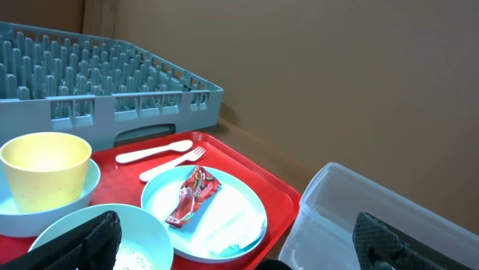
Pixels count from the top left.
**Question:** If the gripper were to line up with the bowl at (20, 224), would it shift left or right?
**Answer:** My answer: left.

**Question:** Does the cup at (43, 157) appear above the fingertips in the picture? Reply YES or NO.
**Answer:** YES.

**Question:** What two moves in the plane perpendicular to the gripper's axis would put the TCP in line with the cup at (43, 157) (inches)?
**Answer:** The sideways and vertical offset from the gripper's axis to the cup at (43, 157) is 8.7 in to the left and 2.6 in down.

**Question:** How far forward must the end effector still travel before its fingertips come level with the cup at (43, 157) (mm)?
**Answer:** Close to 163 mm.

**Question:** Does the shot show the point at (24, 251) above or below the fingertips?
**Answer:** In the shot, the point at (24, 251) is below the fingertips.

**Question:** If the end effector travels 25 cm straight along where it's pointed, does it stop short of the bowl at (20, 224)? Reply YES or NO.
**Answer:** NO

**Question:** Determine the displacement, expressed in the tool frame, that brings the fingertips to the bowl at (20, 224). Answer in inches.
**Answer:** Move 8.2 in to the left, 4.1 in down and 4.0 in forward.

